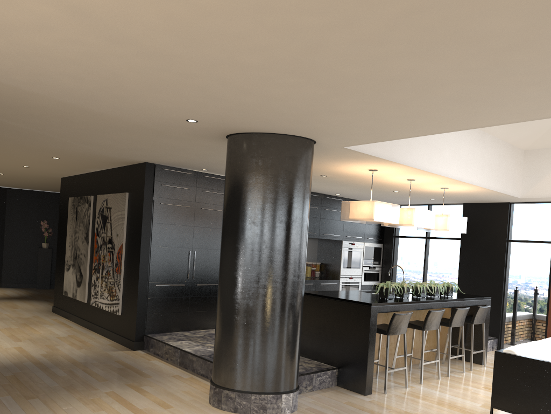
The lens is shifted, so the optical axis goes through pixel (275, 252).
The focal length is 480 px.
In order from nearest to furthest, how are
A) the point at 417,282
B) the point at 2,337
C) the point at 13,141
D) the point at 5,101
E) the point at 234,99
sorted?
the point at 234,99 < the point at 5,101 < the point at 13,141 < the point at 417,282 < the point at 2,337

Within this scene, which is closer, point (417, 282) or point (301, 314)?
point (301, 314)

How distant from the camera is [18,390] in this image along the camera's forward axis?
16.1 feet

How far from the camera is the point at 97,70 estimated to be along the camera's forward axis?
3.15 metres

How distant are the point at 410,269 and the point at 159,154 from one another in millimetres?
6296

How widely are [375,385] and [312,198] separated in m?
4.22

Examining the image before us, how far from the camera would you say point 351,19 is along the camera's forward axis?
221cm

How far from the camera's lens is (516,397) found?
4.62m

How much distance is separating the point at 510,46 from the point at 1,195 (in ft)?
44.6

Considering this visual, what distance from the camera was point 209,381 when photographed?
221 inches

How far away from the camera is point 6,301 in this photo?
10.6 m

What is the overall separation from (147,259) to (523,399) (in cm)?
505

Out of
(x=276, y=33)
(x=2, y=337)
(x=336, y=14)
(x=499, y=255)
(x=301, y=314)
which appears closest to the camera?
(x=336, y=14)

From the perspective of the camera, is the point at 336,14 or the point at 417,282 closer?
the point at 336,14

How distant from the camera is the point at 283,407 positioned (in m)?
4.69

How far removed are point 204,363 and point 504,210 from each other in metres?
6.30

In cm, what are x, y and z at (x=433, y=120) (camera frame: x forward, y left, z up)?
(378, -126, 105)

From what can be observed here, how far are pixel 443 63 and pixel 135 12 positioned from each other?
1.65m

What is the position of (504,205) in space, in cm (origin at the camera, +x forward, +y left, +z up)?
(881, -425, 88)

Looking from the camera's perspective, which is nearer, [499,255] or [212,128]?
[212,128]

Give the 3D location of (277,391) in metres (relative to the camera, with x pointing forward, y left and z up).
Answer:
(4.66, -0.02, -1.36)

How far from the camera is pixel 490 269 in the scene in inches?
353

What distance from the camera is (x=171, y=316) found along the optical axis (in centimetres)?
725
